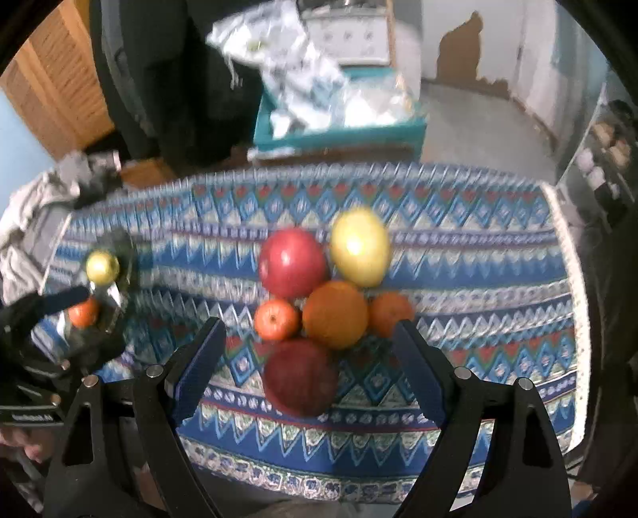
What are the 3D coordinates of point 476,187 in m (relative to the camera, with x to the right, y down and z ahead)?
(0.234, -0.099, 0.275)

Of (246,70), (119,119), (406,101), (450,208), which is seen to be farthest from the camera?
(119,119)

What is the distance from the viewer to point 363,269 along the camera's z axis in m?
0.228

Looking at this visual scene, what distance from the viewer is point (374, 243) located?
0.742 feet

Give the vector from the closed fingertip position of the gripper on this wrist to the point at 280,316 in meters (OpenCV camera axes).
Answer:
(-0.027, 0.019, 0.099)

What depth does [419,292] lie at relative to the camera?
255 mm

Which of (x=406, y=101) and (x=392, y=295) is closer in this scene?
(x=392, y=295)

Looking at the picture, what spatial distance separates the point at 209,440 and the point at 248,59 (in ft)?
1.997

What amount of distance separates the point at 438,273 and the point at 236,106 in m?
0.594

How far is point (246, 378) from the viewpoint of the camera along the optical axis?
239 millimetres

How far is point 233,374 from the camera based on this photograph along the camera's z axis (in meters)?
0.241

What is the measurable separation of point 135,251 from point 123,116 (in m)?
0.511

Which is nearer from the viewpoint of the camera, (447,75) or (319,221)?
(319,221)

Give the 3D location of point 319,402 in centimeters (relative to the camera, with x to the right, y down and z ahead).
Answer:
(0.8, 11.6, 17.3)

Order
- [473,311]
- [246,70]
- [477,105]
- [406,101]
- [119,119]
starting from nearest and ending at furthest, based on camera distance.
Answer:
1. [473,311]
2. [406,101]
3. [246,70]
4. [119,119]
5. [477,105]

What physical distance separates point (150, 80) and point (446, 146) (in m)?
1.052

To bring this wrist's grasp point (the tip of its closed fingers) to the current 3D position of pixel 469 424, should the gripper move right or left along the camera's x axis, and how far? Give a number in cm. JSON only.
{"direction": "right", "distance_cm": 4.5}

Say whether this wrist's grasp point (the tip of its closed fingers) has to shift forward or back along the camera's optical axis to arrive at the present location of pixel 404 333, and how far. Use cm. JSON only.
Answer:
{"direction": "back", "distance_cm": 3.2}

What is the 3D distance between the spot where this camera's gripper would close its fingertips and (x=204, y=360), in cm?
6.1

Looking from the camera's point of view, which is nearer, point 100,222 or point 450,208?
point 450,208

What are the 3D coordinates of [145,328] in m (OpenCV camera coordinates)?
(-0.209, 0.091, 0.256)

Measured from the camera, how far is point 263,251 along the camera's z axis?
0.804 feet

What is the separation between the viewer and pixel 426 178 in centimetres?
29.2

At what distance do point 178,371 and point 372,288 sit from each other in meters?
0.226

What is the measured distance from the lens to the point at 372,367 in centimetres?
22.7

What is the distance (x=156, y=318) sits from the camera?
0.866ft

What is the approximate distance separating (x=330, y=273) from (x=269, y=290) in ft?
0.238
